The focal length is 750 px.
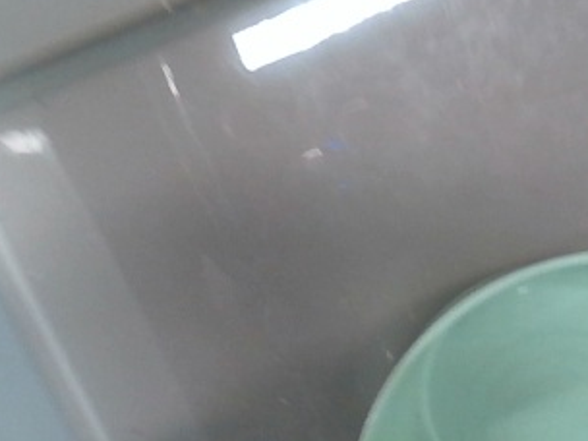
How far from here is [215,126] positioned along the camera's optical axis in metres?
0.213

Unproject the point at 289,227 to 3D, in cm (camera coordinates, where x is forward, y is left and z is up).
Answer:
(21.6, 0.1, -0.2)

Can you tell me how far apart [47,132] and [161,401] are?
83mm

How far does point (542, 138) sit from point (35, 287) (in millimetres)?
150

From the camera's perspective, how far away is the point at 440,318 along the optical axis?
211mm

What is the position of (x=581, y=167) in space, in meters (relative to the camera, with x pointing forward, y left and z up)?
(0.205, -0.082, 0.015)

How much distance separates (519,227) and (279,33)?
0.282ft

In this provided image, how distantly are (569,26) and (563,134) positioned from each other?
0.097ft

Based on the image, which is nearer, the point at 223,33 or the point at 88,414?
the point at 223,33

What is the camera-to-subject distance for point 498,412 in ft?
0.709

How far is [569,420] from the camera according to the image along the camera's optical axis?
0.704ft

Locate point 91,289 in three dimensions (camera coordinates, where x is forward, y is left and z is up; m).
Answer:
(0.224, 0.057, -0.020)

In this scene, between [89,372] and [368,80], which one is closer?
[368,80]

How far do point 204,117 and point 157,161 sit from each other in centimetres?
1.8

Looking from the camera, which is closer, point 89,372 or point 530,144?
point 530,144

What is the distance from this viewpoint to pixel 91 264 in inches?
8.77

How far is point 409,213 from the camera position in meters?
0.212

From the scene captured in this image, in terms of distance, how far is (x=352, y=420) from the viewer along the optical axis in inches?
8.80

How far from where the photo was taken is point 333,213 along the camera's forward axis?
214 millimetres

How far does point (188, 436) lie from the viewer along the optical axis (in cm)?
22.8

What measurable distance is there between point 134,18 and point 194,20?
1.6cm
